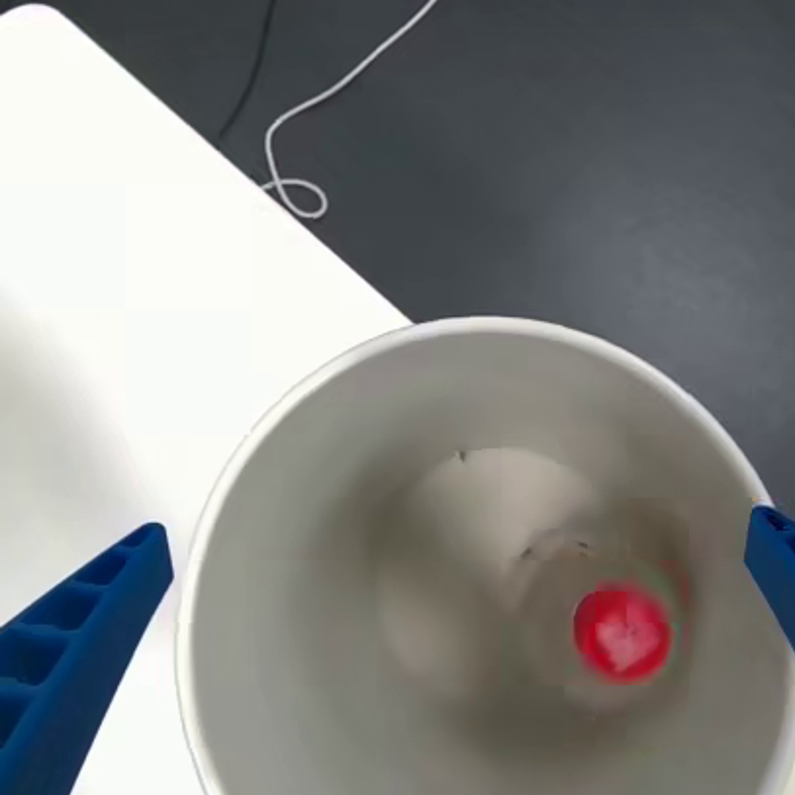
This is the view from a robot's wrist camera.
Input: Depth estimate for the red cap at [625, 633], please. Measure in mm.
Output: 277 mm.
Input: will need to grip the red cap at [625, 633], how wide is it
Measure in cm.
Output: 3.5 cm.
